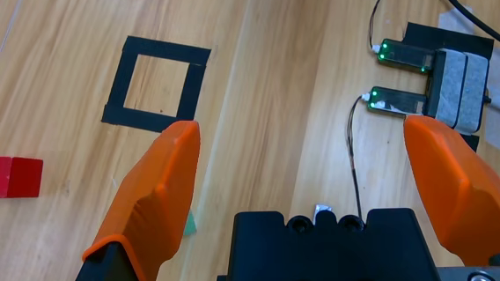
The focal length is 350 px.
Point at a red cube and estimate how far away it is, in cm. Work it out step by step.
Pixel: (20, 173)
Edges: (21, 158), (21, 196)
Size in the image = 196 - 158 = 38 px
Actual size ≈ 3.9 cm
Depth = focal length · actual size / size in the image = 350 · 3.9 / 38 = 35.9 cm
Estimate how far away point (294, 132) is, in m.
0.354
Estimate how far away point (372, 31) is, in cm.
36.9
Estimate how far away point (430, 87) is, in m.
0.335
